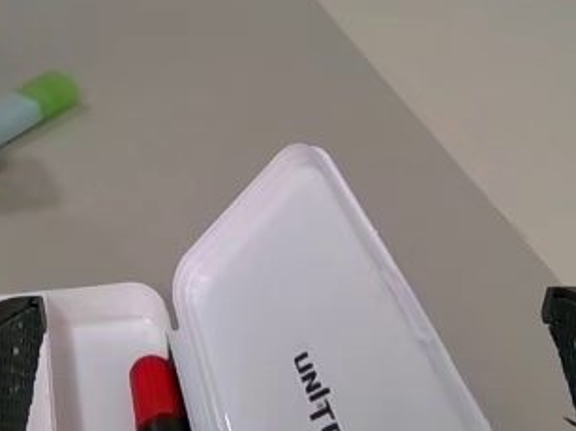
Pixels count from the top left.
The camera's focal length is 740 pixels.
Operator: How far away does the spot at x=402, y=74 sit from the point where this was shot (cm)? Just the number.
Robot: 54.9
Operator: Based on this photo, what's the distance between the spot at x=336, y=10 and the spot at x=158, y=197 (cm)? Just the number.
Robot: 32.0
Operator: I want to know how far the spot at x=90, y=145 is from the camera. [cm] Just the number.
Robot: 42.9
Operator: Tell me how far into the scene the spot at x=336, y=10 sits, measured from the camera. [cm] Just the number.
Robot: 64.6
Operator: Looking at this photo, what's the depth of the spot at x=158, y=197 (cm)? Just the number.
Robot: 39.4
Operator: depth of the spot at x=316, y=364
[cm] Just the number.
Robot: 24.0
Operator: Tell me the distance from the camera to the spot at x=113, y=347. [cm] Just the number.
Robot: 30.7
